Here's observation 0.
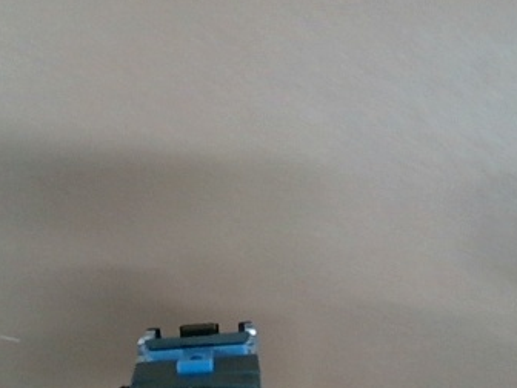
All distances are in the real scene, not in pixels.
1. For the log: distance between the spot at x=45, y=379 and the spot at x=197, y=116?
~5.3 inches.
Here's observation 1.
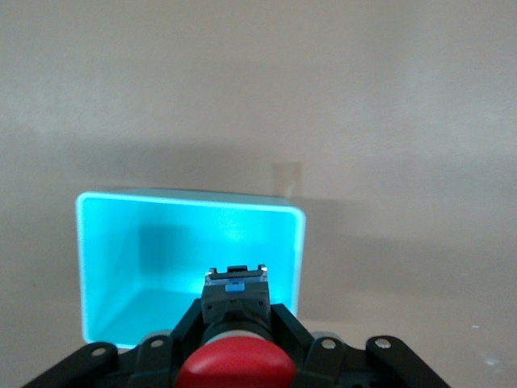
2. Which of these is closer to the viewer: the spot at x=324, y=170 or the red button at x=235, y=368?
The red button at x=235, y=368.
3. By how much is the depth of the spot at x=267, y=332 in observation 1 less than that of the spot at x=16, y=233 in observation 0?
5.3 inches.
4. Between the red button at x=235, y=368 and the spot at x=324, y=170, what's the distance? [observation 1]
~7.2 inches.
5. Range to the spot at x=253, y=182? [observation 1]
~10.1 inches.
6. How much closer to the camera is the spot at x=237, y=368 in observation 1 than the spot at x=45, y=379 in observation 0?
6.4 inches.
